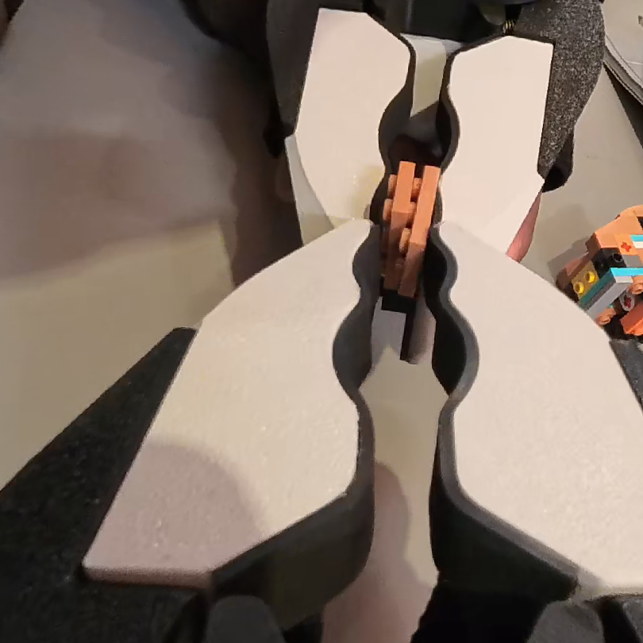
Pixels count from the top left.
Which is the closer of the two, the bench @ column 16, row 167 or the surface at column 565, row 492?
the surface at column 565, row 492
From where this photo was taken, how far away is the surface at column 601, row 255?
235 millimeters
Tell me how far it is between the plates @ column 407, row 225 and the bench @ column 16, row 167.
174 millimeters
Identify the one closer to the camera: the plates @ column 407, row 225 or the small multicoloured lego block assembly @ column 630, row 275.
the plates
